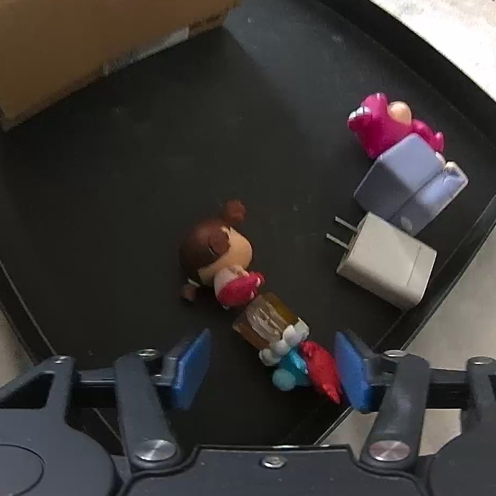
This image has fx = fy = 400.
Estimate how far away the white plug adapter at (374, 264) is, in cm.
20.0
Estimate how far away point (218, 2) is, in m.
0.228
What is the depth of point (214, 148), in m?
0.215
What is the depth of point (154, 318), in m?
0.168
